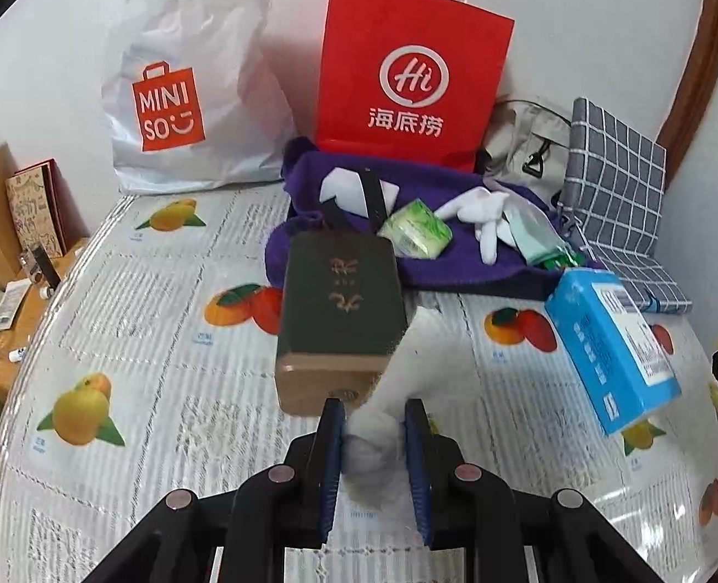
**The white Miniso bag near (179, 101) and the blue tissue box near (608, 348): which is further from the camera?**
The white Miniso bag.

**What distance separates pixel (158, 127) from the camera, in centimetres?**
29.4 centimetres.

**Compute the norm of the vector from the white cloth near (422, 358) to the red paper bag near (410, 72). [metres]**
0.374 metres.

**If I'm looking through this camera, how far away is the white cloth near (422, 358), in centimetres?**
12.4 centimetres.

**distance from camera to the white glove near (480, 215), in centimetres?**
35.0 centimetres.

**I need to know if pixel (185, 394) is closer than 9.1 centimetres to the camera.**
No.

